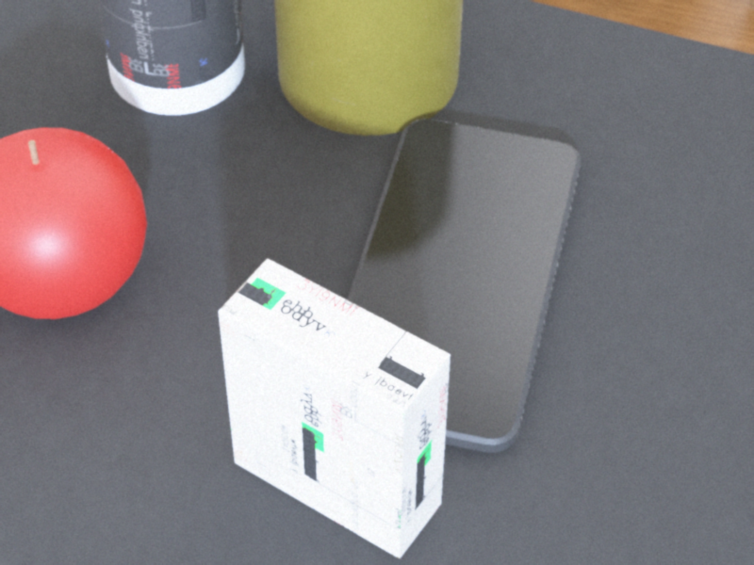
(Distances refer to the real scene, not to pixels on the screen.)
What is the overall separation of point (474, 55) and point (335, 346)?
0.26 m

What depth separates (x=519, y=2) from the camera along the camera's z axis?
0.79 metres

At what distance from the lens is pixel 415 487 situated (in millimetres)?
578

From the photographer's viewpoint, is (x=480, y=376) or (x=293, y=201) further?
(x=293, y=201)

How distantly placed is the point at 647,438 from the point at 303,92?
21.3 centimetres

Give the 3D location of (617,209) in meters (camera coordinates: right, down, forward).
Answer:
(0.099, -0.030, 0.706)

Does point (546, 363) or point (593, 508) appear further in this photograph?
point (546, 363)

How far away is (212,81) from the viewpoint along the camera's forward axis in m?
0.73

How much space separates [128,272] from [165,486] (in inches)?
3.37

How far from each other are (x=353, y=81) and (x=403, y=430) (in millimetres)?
214

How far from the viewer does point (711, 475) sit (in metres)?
0.62

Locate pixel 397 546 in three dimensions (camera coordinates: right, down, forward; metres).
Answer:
(0.007, 0.092, 0.595)

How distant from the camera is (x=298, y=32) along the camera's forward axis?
70.3 cm

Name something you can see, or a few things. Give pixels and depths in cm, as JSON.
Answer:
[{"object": "phone", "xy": [471, 263], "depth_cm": 67.7}]

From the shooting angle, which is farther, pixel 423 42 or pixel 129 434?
pixel 423 42

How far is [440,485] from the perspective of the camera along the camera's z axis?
60.3cm

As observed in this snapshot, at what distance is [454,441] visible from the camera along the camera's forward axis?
0.63 metres

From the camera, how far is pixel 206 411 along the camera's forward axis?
0.64 m
